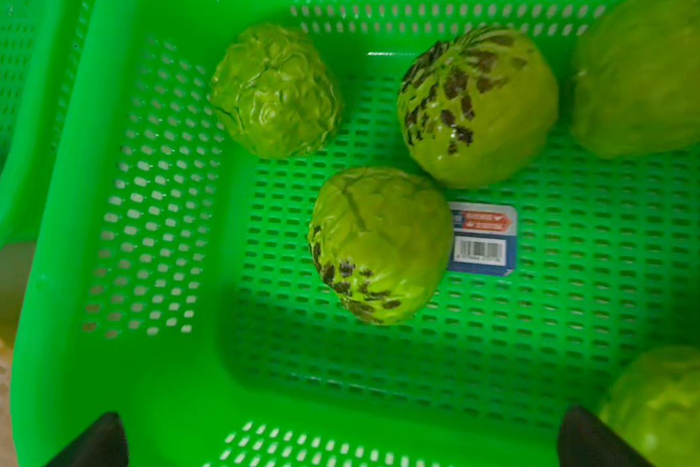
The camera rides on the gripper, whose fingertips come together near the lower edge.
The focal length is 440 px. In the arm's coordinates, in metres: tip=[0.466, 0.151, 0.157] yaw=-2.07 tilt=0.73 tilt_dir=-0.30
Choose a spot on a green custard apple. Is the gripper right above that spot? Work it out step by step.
Green custard apple: at (383, 230)
Going straight down, the gripper lands at: (381, 367)
Error right in the image ~ 0.006 m
Error up in the image ~ 0.057 m
Image right, in the arm's axes = (cos(yaw), sin(yaw)) = (cos(-2.07), sin(-2.07)) = (-0.479, -0.878)
Image up, in the arm's axes = (-sin(yaw), cos(yaw)) = (0.878, -0.479)
Move = error right * image right + error up * image up = 0.006 * (-0.479, -0.878) + 0.057 * (0.878, -0.479) = (0.047, -0.033) m
New position = tip + move = (0.466, 0.151) + (0.047, -0.033) = (0.513, 0.118) m
Length of the move = sqrt(0.047**2 + (-0.033)**2) = 0.057 m
Lined up (within 0.02 m)? 0.057 >= 0.02, so no
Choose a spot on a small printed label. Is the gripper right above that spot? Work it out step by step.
Small printed label: at (483, 252)
Going straight down, the gripper lands at: (381, 367)
Error right in the image ~ 0.055 m
Error up in the image ~ 0.055 m
Image right, in the arm's axes = (cos(yaw), sin(yaw)) = (cos(-2.07), sin(-2.07)) = (-0.479, -0.878)
Image up, in the arm's axes = (-sin(yaw), cos(yaw)) = (0.878, -0.479)
Move = error right * image right + error up * image up = 0.055 * (-0.479, -0.878) + 0.055 * (0.878, -0.479) = (0.022, -0.075) m
New position = tip + move = (0.466, 0.151) + (0.022, -0.075) = (0.488, 0.076) m
Length of the move = sqrt(0.022**2 + (-0.075)**2) = 0.078 m
Lined up (within 0.02 m)? 0.078 >= 0.02, so no
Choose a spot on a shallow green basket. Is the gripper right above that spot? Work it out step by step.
Shallow green basket: at (344, 454)
Going straight down, the gripper lands at: (381, 367)
Error right in the image ~ -0.017 m
Error up in the image ~ -0.034 m
Image right, in the arm's axes = (cos(yaw), sin(yaw)) = (cos(-2.07), sin(-2.07)) = (-0.479, -0.878)
Image up, in the arm's axes = (-sin(yaw), cos(yaw)) = (0.878, -0.479)
Move = error right * image right + error up * image up = -0.017 * (-0.479, -0.878) + (-0.034) * (0.878, -0.479) = (-0.022, 0.031) m
New position = tip + move = (0.466, 0.151) + (-0.022, 0.031) = (0.444, 0.182) m
Length of the move = sqrt((-0.022)**2 + 0.031**2) = 0.038 m
Lined up (within 0.02 m)? 0.038 >= 0.02, so no
